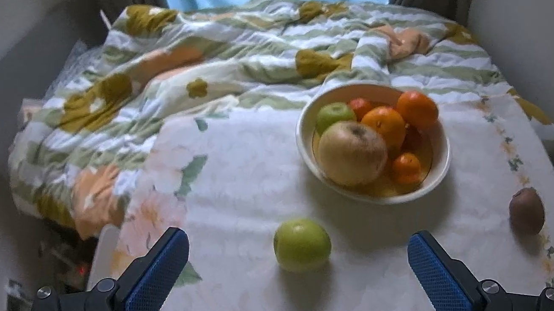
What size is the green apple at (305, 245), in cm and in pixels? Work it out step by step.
Real span ≈ 5.2 cm
Edge pixels: (273, 245), (331, 245)
Span in pixels = 331 - 273 = 58 px
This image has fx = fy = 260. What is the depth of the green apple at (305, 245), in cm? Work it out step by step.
Distance = focal length × real span / span in pixels = 260 × 5.2 / 58 = 23.3 cm
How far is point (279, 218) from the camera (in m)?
0.284
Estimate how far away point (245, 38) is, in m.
0.843
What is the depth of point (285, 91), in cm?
70.8
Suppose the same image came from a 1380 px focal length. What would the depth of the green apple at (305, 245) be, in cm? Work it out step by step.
Distance = focal length × real span / span in pixels = 1380 × 5.2 / 58 = 123.7 cm
